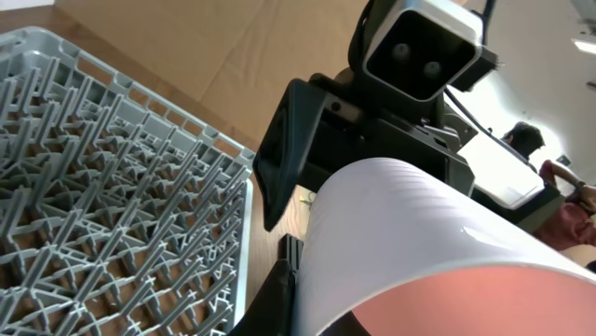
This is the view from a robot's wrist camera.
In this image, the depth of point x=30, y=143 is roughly 44 centimeters.
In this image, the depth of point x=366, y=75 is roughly 16 centimeters.
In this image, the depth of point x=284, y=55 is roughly 83 centimeters.
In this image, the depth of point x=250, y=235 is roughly 65 centimeters.
